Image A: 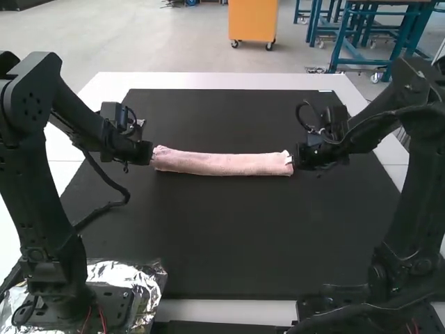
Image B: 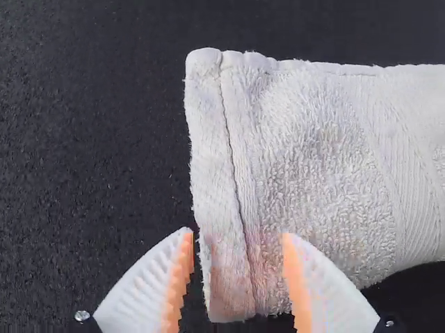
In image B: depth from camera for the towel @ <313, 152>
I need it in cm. 13.4
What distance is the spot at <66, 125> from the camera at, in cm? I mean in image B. 16.3
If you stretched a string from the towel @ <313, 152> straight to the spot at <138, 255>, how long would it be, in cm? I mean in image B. 7.9
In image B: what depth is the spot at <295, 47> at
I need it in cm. 18.6
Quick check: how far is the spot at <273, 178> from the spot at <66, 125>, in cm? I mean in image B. 10.1
